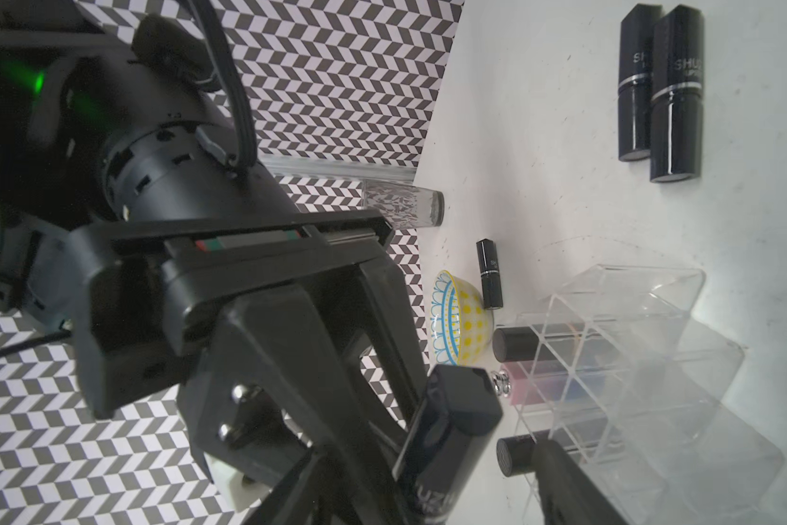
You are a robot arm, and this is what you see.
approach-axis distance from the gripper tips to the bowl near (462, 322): 22.6 cm
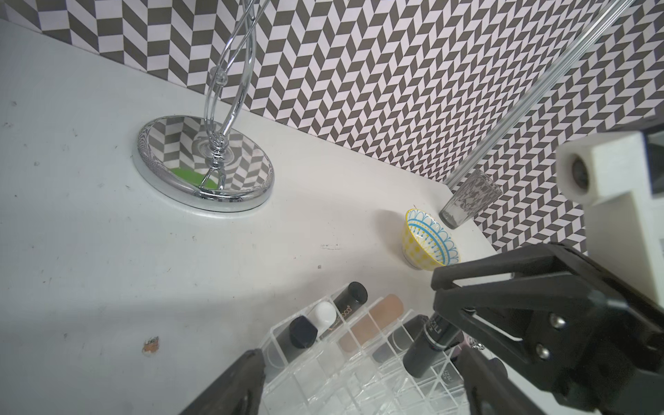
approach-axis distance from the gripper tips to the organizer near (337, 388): 6.5 cm
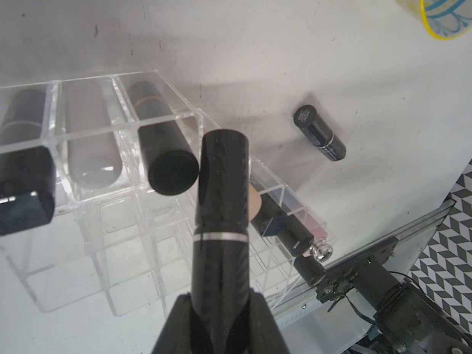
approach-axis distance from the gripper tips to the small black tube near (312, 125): 14.9 cm
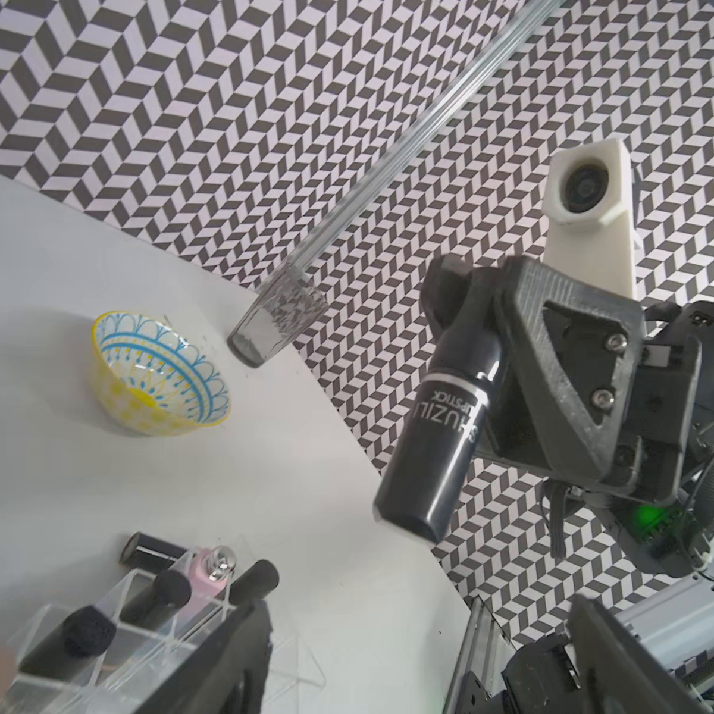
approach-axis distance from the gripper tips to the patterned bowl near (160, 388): 28.1 cm
